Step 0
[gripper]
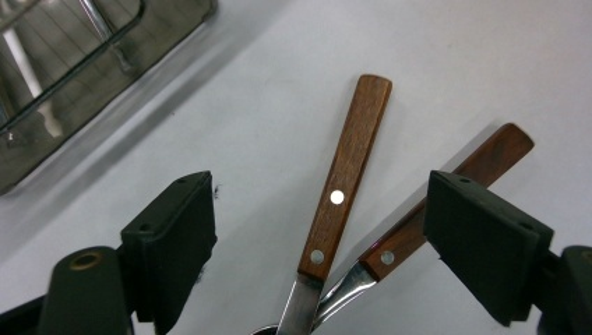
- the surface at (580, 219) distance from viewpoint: 0.142 m
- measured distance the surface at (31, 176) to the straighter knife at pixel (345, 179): 0.153 m
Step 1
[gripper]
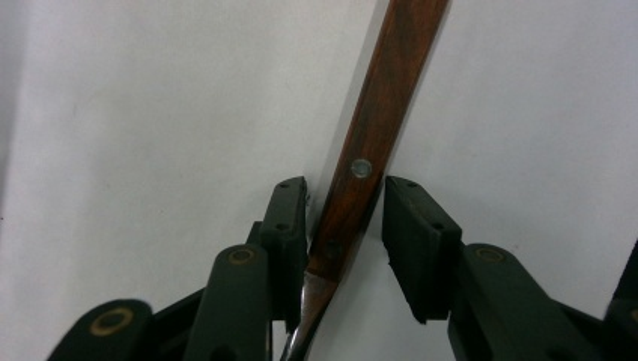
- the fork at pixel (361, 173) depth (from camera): 0.099 m
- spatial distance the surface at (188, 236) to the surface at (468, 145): 0.100 m
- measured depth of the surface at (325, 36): 0.104 m
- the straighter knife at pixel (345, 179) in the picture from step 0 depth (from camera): 0.137 m
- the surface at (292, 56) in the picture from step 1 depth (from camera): 0.106 m
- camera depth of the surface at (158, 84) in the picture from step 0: 0.154 m
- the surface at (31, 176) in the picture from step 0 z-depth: 0.148 m
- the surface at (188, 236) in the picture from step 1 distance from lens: 0.115 m
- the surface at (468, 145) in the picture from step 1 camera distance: 0.105 m
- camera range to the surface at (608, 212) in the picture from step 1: 0.104 m
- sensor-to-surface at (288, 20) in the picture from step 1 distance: 0.105 m
